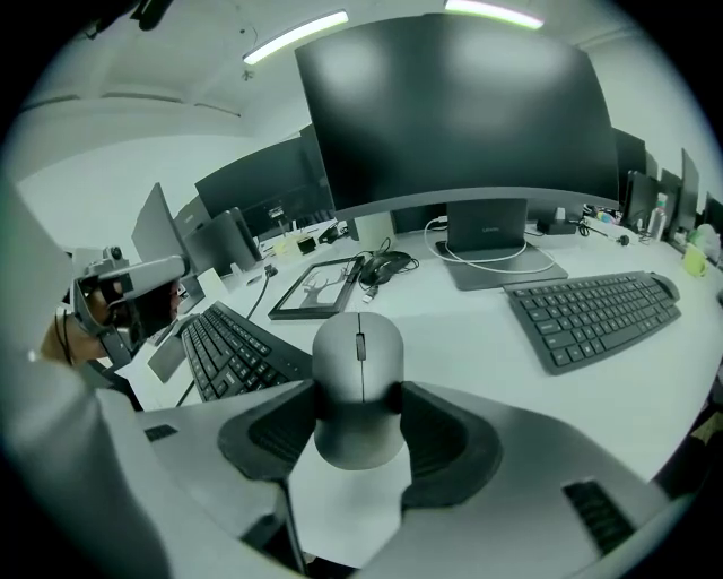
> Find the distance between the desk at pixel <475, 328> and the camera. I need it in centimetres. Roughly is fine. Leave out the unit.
18
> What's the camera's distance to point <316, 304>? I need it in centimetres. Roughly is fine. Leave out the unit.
29
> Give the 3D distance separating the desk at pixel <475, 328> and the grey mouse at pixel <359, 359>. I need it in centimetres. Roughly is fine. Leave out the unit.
16
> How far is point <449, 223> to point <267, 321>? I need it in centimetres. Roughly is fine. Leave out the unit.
40
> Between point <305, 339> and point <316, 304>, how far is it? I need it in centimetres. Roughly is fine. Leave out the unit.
7
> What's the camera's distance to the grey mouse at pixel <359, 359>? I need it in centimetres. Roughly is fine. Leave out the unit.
10
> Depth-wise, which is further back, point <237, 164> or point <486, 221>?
point <237, 164>
